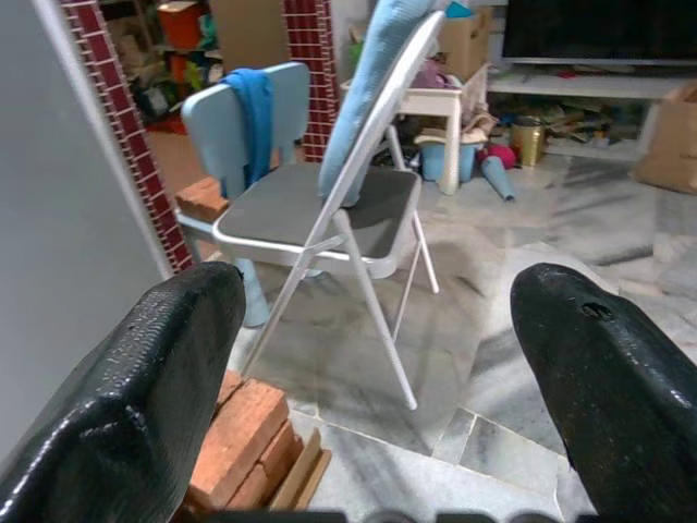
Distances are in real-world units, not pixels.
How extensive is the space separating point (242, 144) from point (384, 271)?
45.7cm

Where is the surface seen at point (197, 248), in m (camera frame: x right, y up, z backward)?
(-0.425, 0.030, -1.237)

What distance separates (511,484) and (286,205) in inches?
27.58

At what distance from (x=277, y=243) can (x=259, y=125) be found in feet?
1.031

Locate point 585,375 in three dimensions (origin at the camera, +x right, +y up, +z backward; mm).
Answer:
(39, -19, -73)

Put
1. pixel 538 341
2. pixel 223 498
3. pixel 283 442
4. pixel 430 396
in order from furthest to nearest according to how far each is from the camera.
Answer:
1. pixel 430 396
2. pixel 283 442
3. pixel 223 498
4. pixel 538 341

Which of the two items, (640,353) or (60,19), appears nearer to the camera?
(640,353)

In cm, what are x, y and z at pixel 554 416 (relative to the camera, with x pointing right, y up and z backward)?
(3.9, -3.0, -8.5)

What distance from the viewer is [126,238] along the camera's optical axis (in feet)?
1.837

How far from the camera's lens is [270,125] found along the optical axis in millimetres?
1018

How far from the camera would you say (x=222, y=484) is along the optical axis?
0.693 m

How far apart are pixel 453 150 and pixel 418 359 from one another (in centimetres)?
90.2

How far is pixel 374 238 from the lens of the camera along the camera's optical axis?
835mm

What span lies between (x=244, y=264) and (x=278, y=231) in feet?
1.113

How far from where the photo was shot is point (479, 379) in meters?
1.032

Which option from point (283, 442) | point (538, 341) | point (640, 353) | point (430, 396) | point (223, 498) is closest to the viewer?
point (640, 353)

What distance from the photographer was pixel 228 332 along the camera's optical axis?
9.3 cm

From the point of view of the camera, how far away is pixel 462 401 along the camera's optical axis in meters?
0.988

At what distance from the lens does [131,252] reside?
56.8 cm

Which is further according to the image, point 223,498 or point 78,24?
point 78,24

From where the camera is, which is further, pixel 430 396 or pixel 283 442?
pixel 430 396

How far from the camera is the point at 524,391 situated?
99.4 centimetres

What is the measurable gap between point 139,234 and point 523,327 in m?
0.576
